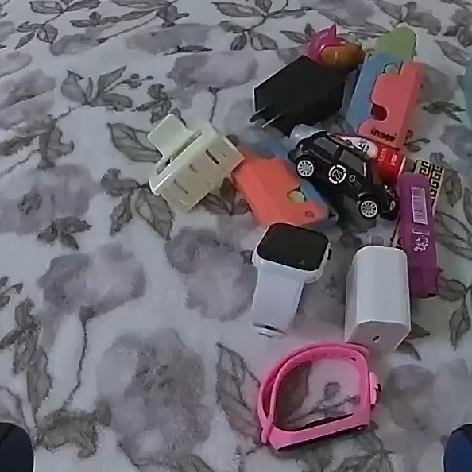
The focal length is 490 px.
Can you estimate how long the black toy car is? Answer: ~7.0cm
Quick check: how far is the black toy car seen at 323,159 from the white charger seen at 377,317? Answer: ~10.4cm
Which is the more faraway one, the black toy car or the white watch? Answer: the black toy car
What is the longest measurement of the white charger? Answer: ~5.4cm
